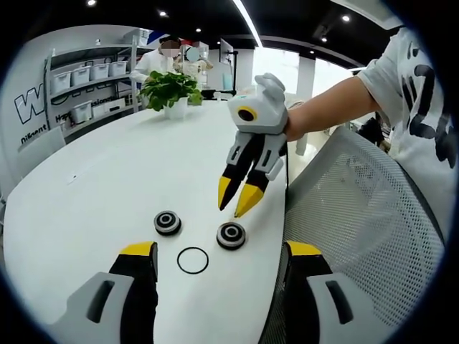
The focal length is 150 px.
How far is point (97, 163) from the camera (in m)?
0.378
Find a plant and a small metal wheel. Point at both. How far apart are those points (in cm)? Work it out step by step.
Plant: at (168, 87), depth ≈ 66.9 cm
Small metal wheel: at (232, 233), depth ≈ 21.0 cm
Offset in the image plane ≈ 63.1 cm
Depth offset = 66.9 - 21.0 = 45.9 cm
Total distance = √(offset in the image plane² + depth offset²) = √(63.1² + 45.9²) = 78.0 cm
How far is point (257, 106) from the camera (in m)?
0.175
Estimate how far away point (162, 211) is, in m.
0.232
